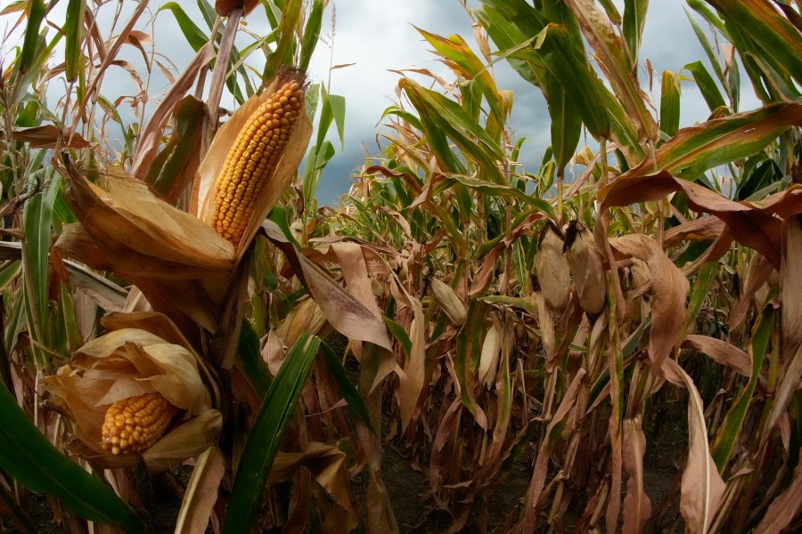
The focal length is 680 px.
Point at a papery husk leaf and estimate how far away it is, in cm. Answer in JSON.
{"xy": [274, 180], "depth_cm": 70.2}
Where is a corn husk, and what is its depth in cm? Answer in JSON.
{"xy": [168, 230], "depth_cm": 63.5}
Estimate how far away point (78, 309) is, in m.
0.919
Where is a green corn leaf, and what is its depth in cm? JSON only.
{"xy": [38, 254], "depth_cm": 76.6}
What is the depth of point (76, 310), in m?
0.920
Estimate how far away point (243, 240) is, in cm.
69.0
